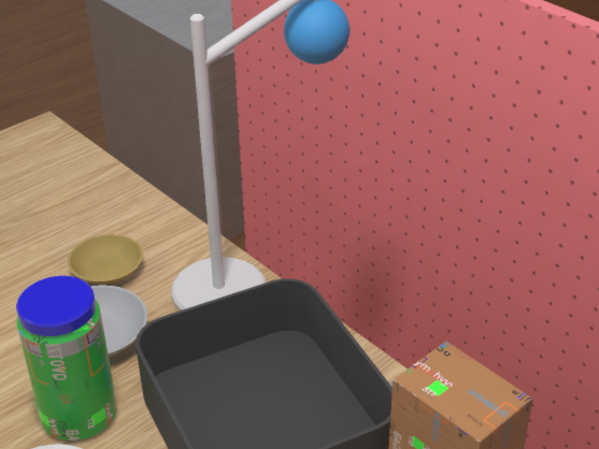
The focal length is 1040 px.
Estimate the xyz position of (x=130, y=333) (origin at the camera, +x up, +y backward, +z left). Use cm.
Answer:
(-11.4, -108.3, 17.6)

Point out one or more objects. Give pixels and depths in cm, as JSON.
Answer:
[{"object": "bowl", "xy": [105, 259], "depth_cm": 118.6}, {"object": "ball", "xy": [316, 30], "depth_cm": 100.9}, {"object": "bin", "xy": [266, 391], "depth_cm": 102.0}, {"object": "jar", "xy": [67, 357], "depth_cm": 90.7}]

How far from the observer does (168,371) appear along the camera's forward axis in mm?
1045

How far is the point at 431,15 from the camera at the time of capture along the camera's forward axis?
50.86 inches

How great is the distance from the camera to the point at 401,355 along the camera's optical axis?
5.465 ft

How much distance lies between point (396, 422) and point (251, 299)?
259mm

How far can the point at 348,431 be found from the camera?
0.98m

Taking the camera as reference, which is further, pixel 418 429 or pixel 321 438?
pixel 321 438

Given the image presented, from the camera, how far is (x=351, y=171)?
1559mm

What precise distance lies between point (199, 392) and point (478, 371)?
0.32m

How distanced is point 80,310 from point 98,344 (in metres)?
0.04

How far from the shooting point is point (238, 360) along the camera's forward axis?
1055 mm

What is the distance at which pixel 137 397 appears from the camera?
1020 mm

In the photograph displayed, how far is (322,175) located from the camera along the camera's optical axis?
63.86 inches

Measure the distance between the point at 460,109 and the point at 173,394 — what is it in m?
0.55

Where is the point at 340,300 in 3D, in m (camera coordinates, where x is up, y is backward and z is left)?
(-0.127, -1.736, -0.069)

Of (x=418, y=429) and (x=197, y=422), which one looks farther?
(x=197, y=422)
